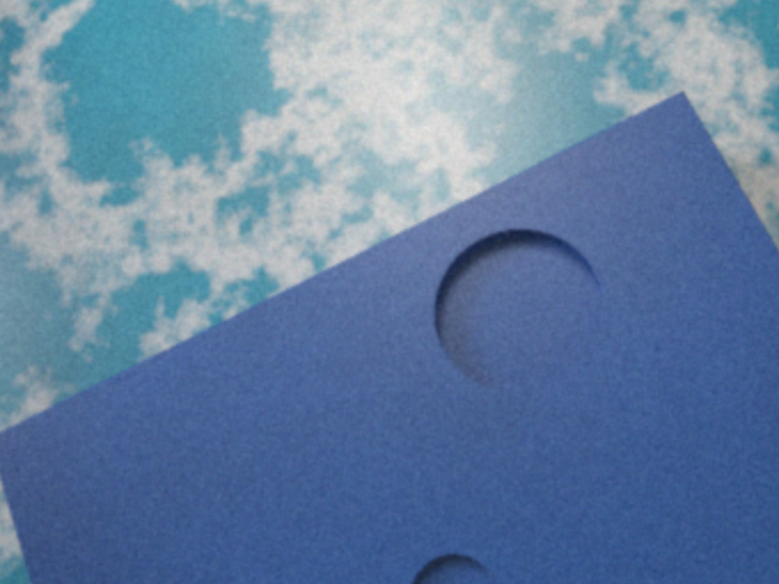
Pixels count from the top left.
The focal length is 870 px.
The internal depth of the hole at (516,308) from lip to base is 0.2 inches.
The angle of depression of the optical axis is 69 degrees.
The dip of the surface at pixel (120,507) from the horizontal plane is 0 degrees.
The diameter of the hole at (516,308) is 1.5 inches.
